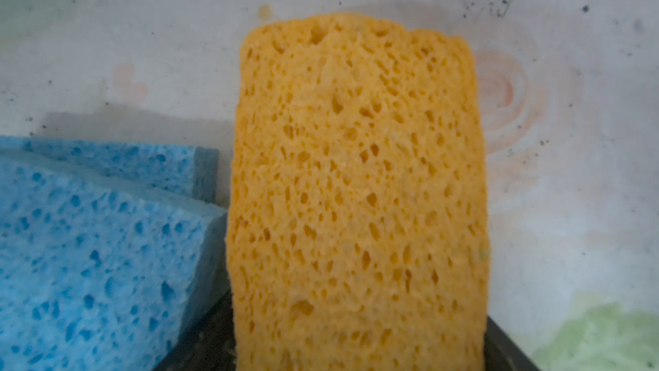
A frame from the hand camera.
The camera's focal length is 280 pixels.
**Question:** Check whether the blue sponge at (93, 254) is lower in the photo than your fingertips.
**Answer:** no

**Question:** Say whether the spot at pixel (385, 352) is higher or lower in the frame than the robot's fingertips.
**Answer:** lower

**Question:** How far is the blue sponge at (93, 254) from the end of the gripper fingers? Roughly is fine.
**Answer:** 3 in

